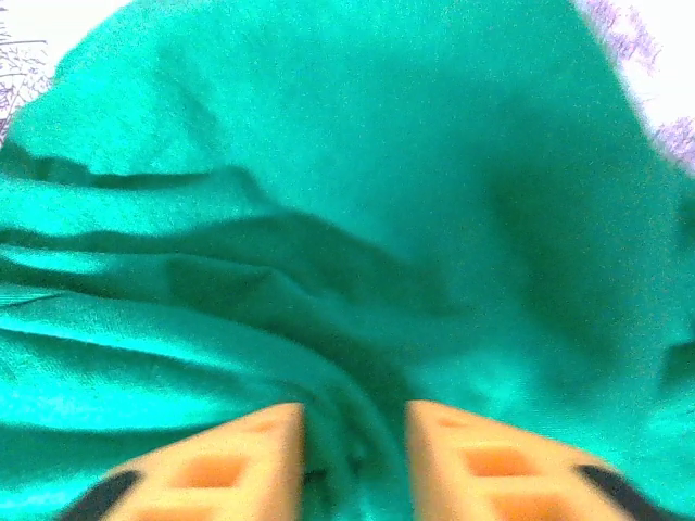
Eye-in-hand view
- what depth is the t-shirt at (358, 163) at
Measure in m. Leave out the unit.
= 0.127
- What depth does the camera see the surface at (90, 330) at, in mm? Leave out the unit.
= 105
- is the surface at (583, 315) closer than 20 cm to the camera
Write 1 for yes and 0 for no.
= 1
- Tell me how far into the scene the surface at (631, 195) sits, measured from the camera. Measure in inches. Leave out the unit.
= 4.3
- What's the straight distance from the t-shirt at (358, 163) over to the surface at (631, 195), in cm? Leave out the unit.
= 7.3
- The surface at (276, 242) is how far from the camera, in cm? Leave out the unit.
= 13.6
